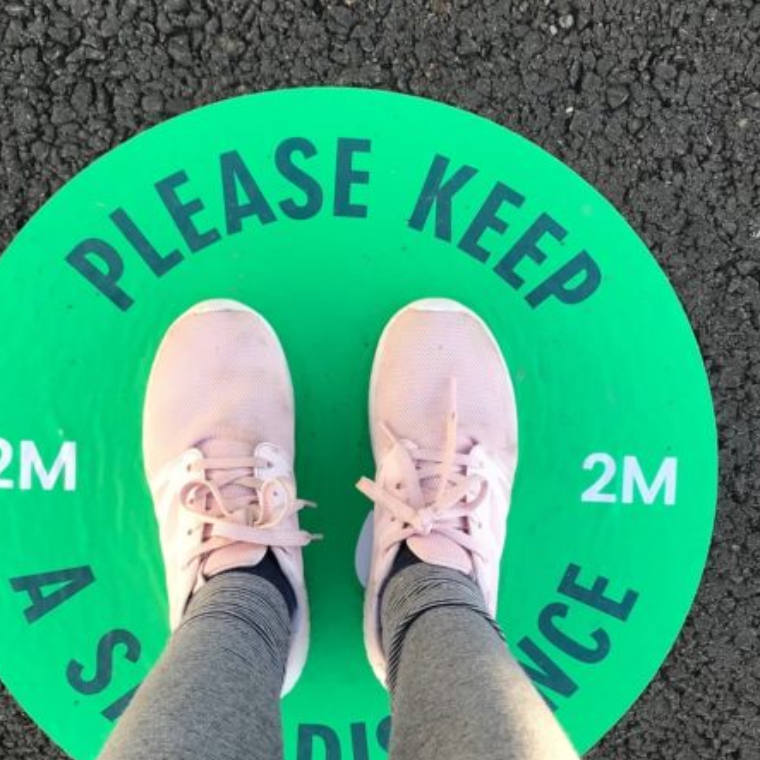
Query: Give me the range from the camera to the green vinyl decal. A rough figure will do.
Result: around 38 in
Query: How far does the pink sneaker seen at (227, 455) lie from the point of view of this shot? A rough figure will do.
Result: around 36 in
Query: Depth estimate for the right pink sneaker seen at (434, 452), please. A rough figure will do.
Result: around 37 in
